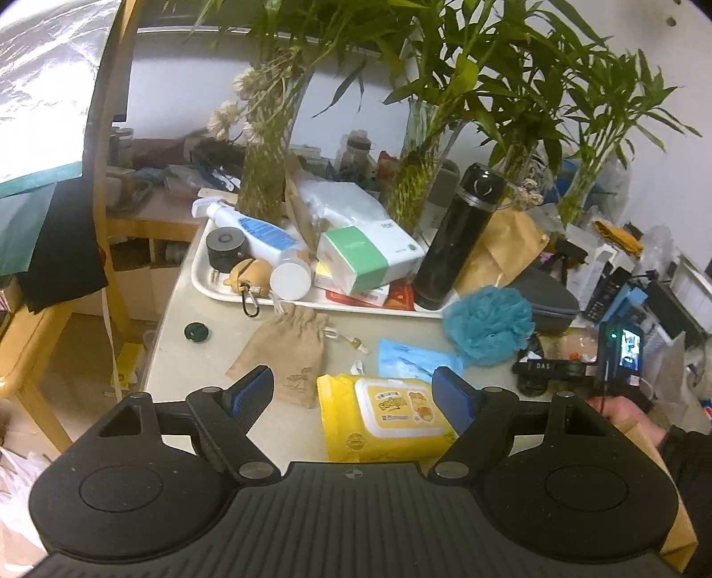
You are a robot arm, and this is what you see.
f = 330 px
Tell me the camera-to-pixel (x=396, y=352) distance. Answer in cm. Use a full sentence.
Seen from the camera, pixel (x=396, y=352) lies at a depth of 41.9 cm.

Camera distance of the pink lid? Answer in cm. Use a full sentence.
This photo doesn't show any pink lid.

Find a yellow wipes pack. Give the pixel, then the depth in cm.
(x=392, y=414), 27.9 cm

